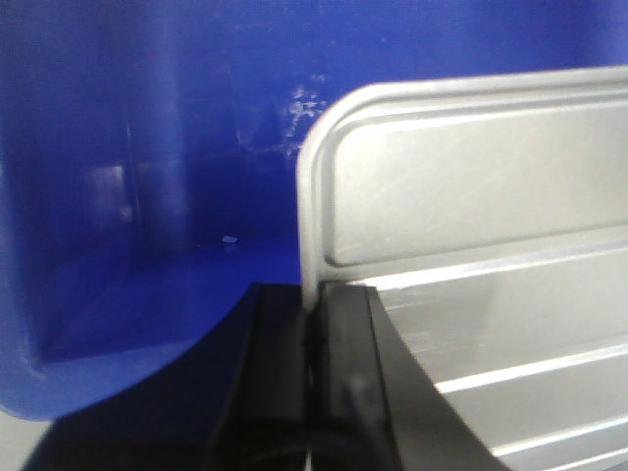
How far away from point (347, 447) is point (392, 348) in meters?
0.023

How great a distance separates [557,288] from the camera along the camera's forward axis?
5.59 inches

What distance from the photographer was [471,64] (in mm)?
341

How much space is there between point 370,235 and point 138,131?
226 mm

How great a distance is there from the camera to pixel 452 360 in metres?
0.144

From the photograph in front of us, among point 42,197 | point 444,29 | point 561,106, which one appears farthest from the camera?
point 444,29

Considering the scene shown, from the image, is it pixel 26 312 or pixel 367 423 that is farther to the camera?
pixel 26 312

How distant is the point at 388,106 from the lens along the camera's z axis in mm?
113

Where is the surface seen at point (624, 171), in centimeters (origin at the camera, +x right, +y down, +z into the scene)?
(8.8, -1.2, 13.3)

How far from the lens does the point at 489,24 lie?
33.5cm

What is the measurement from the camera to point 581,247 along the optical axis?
139 millimetres

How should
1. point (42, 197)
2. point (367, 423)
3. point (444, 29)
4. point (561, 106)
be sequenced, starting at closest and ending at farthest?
point (367, 423) → point (561, 106) → point (42, 197) → point (444, 29)

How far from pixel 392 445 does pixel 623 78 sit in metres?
0.111

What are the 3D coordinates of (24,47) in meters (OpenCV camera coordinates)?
(-0.088, -0.053, 0.155)

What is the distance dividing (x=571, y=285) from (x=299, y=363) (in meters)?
0.099

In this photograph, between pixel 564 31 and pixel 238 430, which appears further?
pixel 564 31

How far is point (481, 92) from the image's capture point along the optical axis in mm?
116

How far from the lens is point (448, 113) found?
4.60 inches

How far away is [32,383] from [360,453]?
119mm

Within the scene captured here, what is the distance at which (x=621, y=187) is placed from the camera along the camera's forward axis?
0.135 metres

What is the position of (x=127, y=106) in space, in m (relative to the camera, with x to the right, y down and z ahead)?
(-0.107, -0.065, 0.296)

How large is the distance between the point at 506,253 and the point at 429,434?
0.273ft

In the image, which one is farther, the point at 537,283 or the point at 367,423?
the point at 537,283
